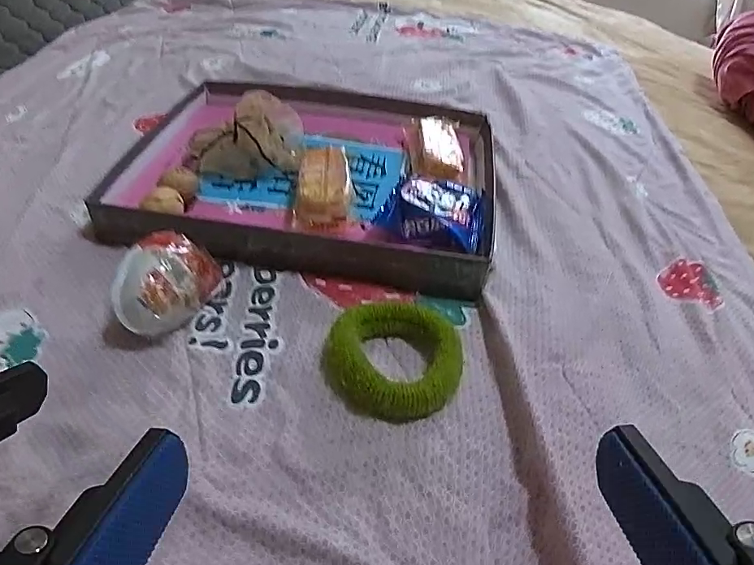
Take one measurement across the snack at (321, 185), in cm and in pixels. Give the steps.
True span ≈ 4.1 cm
Edge pixels: (296, 185), (352, 185)
Apparent span = 352 − 296 = 56 px
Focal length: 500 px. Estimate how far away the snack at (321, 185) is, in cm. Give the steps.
Distance = focal length × true span ÷ apparent span = 500 × 4.1 ÷ 56 = 36.6 cm
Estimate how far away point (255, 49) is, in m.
0.60
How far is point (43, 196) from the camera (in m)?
0.36
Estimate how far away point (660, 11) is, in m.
2.25
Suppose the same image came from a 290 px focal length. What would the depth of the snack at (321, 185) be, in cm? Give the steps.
Distance = focal length × true span ÷ apparent span = 290 × 4.1 ÷ 56 = 21.2 cm
